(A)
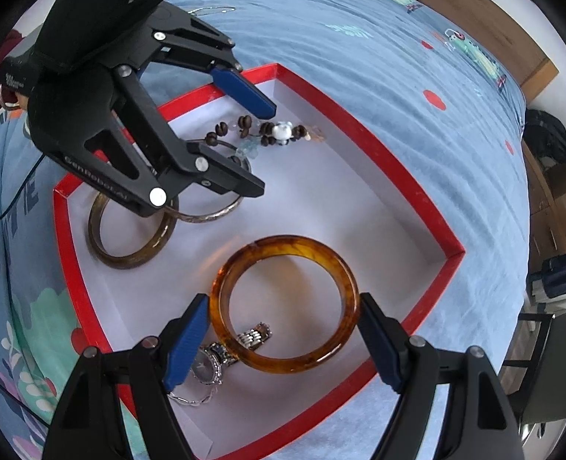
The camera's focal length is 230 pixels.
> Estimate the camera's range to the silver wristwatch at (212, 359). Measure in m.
0.105 metres
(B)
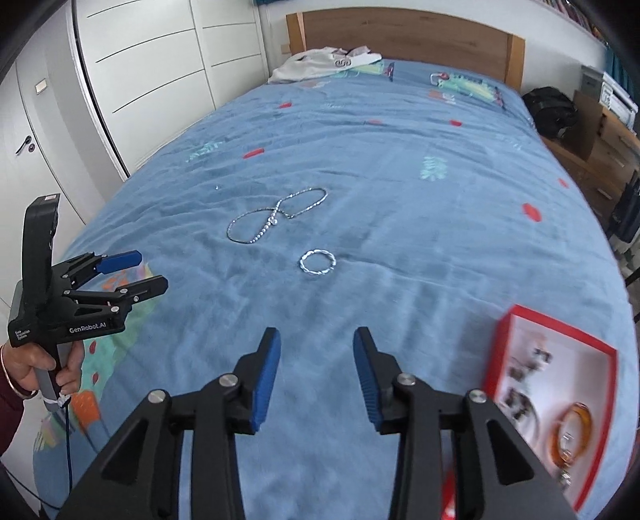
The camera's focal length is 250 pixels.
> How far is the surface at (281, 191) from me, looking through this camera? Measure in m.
0.361 metres
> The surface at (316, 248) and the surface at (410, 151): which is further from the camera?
the surface at (410, 151)
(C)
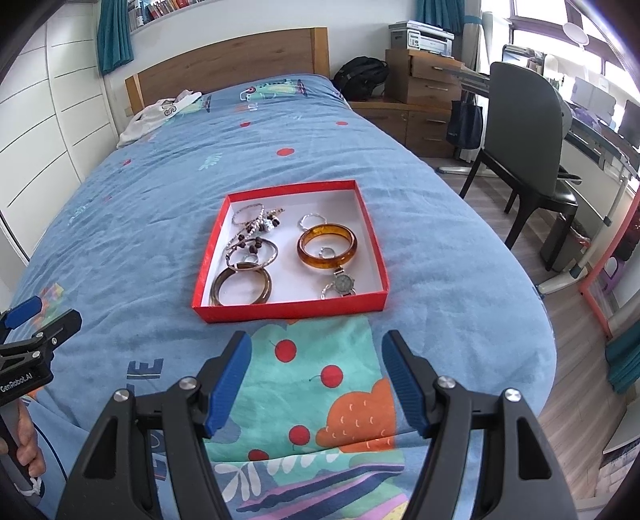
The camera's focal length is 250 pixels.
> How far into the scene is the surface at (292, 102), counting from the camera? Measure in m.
1.007 metres
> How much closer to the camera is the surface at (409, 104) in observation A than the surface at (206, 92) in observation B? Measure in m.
0.853 metres
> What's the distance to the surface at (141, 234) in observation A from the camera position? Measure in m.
0.131 metres
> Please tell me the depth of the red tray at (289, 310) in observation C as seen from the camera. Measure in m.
0.241 metres
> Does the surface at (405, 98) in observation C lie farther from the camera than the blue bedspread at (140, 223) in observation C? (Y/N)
Y
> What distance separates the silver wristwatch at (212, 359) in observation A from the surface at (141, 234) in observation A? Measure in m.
0.092 metres
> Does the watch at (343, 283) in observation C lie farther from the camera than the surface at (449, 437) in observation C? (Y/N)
Y
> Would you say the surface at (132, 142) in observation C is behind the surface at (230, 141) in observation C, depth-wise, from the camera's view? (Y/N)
Y
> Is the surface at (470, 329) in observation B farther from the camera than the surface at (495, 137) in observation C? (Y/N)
N
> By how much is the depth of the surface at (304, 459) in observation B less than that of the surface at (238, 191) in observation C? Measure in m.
0.272 metres
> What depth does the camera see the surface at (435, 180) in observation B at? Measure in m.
0.356 metres
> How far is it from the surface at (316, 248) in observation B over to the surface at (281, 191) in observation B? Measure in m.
0.132 metres
